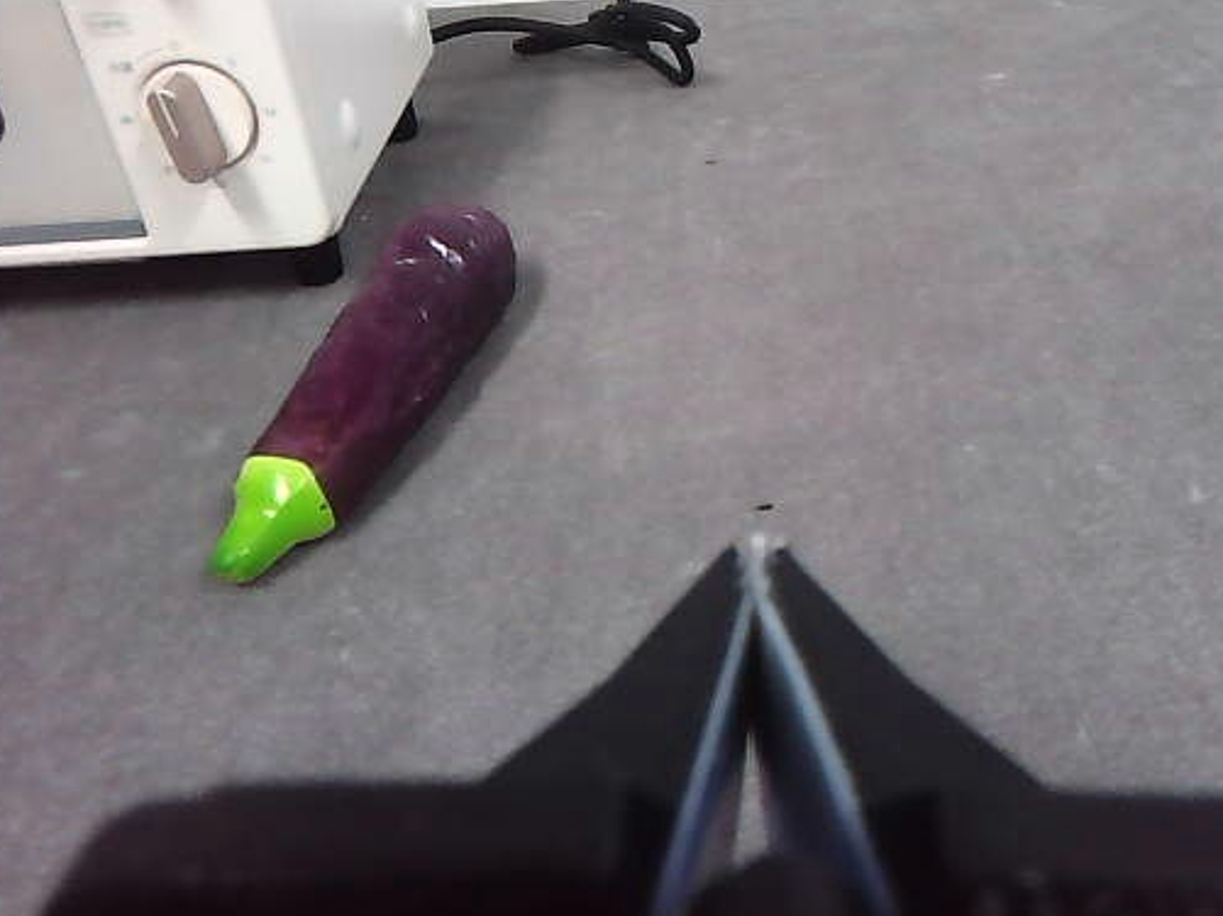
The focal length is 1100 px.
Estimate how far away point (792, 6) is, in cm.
72.6
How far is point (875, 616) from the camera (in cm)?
28.1
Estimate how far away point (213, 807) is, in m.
0.055
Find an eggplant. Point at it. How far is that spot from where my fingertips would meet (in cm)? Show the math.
Where the fingertips would meet: at (763, 570), depth ≈ 13.4 cm
Eggplant: at (438, 289), depth ≈ 35.5 cm
Ahead = object depth - fingertip depth = 35.5 - 13.4 = 22.1 cm
Right of the fingertips ≈ -10.5 cm
Down from the fingertips ≈ -4.8 cm
Total distance = √(ahead² + right² + down²) = √(22.1² + (-10.5)² + (-4.8)²) = 24.9 cm
